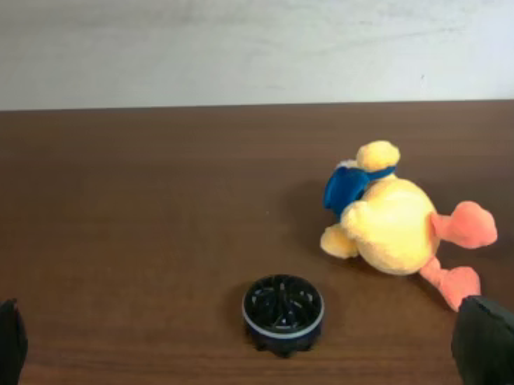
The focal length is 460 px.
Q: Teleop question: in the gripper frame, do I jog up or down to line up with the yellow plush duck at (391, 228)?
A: down
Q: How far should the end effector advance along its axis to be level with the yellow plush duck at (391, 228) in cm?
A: 18.3 cm
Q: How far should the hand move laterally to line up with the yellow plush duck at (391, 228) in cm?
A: 10.0 cm right
